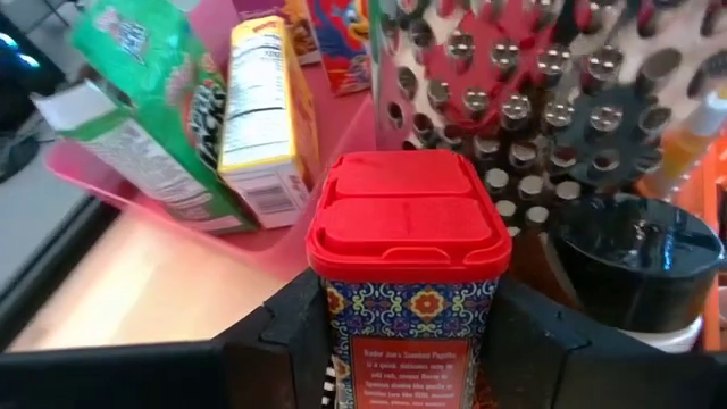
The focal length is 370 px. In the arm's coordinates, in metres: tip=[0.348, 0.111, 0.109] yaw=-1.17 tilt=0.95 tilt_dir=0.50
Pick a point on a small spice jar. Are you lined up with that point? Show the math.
Small spice jar: pixel (406, 245)
Spot straight below the gripper: (400, 272)
Gap right in the picture: about 0.002 m
Gap up in the picture: about -0.010 m (measured in the arm's xy plane; from this camera angle, the point appears above the landing spot)
Picture right, in the arm's axes = (cos(yaw), sin(yaw)) = (cos(-1.17), sin(-1.17)) = (0.390, -0.921)
Picture up, in the arm's axes = (-sin(yaw), cos(yaw)) = (0.921, 0.390)
Move = gap right * picture right + gap up * picture up = 0.002 * (0.390, -0.921) + (-0.010) * (0.921, 0.390) = (-0.008, -0.006) m
New position = tip + move = (0.348, 0.111) + (-0.008, -0.006) = (0.340, 0.105) m
Distance to move = sqrt((-0.008)^2 + (-0.006)^2) = 0.010 m
Lined up (within 0.02 m)? 0.010 < 0.02, so yes
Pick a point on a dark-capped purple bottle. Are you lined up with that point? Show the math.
Dark-capped purple bottle: pixel (648, 256)
Spot straight below the gripper: (400, 272)
Gap right in the picture: about 0.067 m
Gap up in the picture: about -0.001 m
Picture right, in the arm's axes = (cos(yaw), sin(yaw)) = (cos(-1.17), sin(-1.17)) = (0.390, -0.921)
Picture up, in the arm's axes = (-sin(yaw), cos(yaw)) = (0.921, 0.390)
Move = gap right * picture right + gap up * picture up = 0.067 * (0.390, -0.921) + (-0.001) * (0.921, 0.390) = (0.025, -0.062) m
New position = tip + move = (0.348, 0.111) + (0.025, -0.062) = (0.373, 0.049) m
Distance to move = sqrt(0.025^2 + (-0.062)^2) = 0.067 m
Lined up (within 0.02 m)? 0.067 >= 0.02, so no
